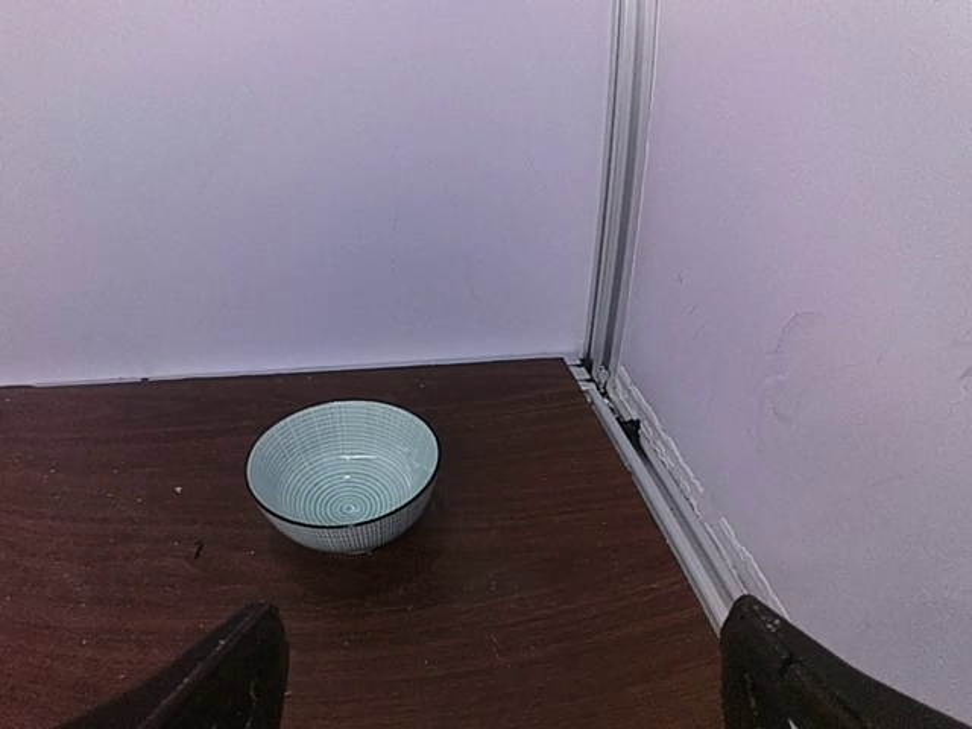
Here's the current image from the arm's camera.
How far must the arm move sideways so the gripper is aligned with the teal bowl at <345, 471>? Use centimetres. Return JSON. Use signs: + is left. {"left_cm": 9.6}
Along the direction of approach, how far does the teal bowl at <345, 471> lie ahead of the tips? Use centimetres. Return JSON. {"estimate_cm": 19.6}
